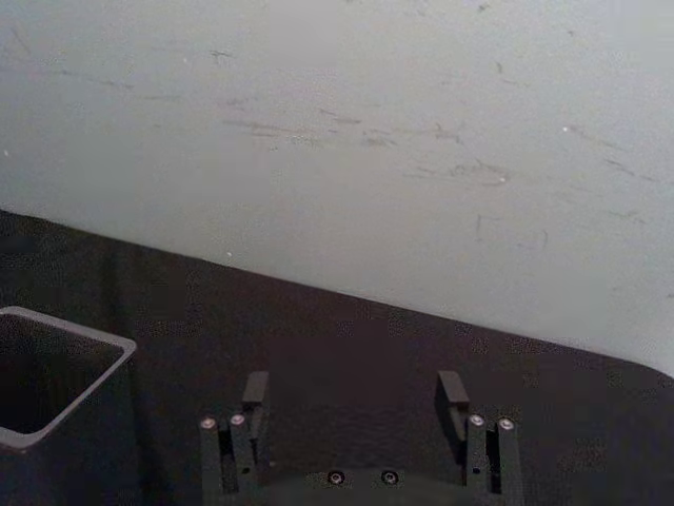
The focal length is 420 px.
3D distance between pixel x=293, y=273 and pixel x=375, y=399 ... 18.4 cm.
3D distance between pixel x=274, y=329 and pixel x=629, y=199 ... 33.2 cm.
3D distance between pixel x=376, y=61 and pixel x=611, y=469 ... 36.6 cm.
pixel x=274, y=329-pixel x=293, y=273 closer to camera ... Pixel x=274, y=329.
depth excess of pixel x=629, y=199 over pixel x=611, y=469 ... 5.9 cm.
pixel x=375, y=399/pixel x=489, y=329 farther from lens ... Pixel x=489, y=329.
camera-to-pixel x=376, y=61 distance ... 35.6 cm.
